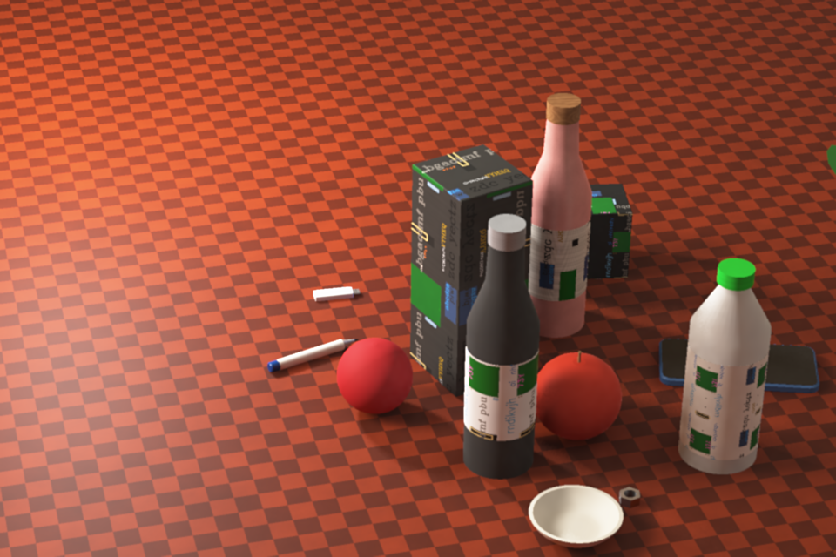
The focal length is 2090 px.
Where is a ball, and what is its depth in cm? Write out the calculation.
Location: (374, 375)
Endpoints: (337, 375), (412, 375)
Size in pixels = 412 - 337 = 75 px
True size ≈ 6.5 cm
Depth = focal length × true size / size in pixels = 2090 × 6.5 / 75 = 181.1 cm
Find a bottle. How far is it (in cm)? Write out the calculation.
Location: (725, 375)
Endpoints: (686, 362), (765, 370)
Size in pixels = √((765 - 686)² + (370 - 362)²) = 79 px
True size ≈ 6.6 cm
Depth = focal length × true size / size in pixels = 2090 × 6.6 / 79 = 174.6 cm
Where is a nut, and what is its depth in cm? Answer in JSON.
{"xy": [630, 497], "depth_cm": 173.3}
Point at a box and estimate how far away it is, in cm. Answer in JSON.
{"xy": [456, 250], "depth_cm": 178.1}
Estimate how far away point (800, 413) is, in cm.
184.1
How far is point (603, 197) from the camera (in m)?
2.02
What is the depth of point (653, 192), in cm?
218.3
